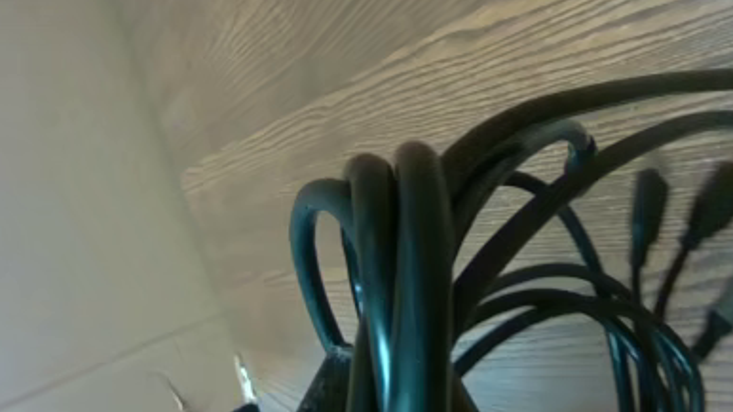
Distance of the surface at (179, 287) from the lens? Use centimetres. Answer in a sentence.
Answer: The depth is 98.0cm.
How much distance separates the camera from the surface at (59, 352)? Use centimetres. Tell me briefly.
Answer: Estimated at 88.8cm.
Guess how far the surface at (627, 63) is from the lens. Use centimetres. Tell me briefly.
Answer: Looks like 30.0cm.
